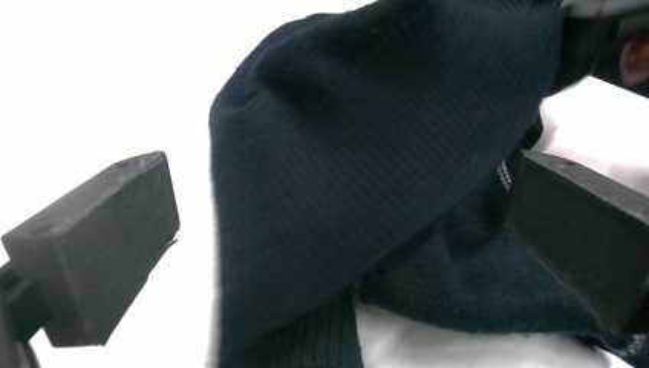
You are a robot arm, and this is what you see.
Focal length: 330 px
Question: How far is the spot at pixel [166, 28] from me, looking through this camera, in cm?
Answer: roughly 31.1 cm

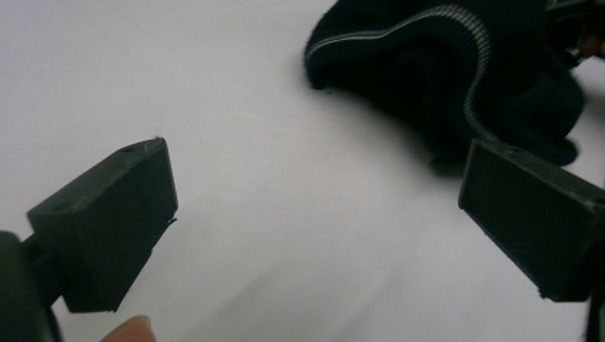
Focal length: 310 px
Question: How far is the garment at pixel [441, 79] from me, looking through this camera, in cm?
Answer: roughly 17.7 cm

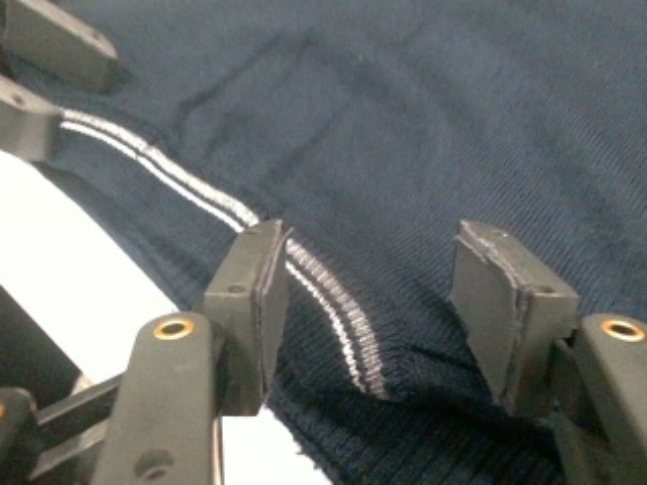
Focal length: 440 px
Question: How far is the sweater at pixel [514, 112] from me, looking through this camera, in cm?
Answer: roughly 17.0 cm

